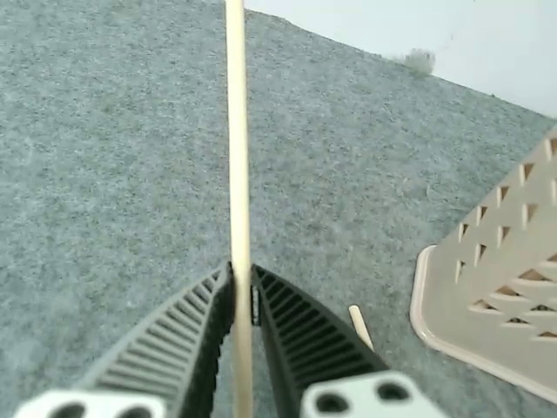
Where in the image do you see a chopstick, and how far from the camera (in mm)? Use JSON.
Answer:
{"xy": [234, 131], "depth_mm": 128}

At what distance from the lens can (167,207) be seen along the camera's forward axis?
237 millimetres

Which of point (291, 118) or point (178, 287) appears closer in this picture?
point (178, 287)

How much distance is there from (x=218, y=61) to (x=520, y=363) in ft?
0.982

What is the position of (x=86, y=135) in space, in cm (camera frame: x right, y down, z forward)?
(-12.5, -4.9, 25.8)

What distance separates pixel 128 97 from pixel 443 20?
11.82 inches

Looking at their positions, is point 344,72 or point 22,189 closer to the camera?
point 22,189

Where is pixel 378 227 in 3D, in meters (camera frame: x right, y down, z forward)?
(0.067, 0.011, 0.259)

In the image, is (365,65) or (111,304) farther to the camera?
(365,65)

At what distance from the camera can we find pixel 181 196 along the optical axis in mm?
243

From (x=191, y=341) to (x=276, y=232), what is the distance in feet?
0.501

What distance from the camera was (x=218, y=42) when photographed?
13.69 inches

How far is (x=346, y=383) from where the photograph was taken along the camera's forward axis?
75 millimetres

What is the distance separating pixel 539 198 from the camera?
0.523ft

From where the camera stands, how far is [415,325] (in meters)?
0.219

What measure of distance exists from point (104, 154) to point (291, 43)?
20.7cm

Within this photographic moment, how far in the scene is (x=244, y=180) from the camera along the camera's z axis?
12.8 cm

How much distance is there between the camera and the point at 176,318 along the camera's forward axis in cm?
9.7
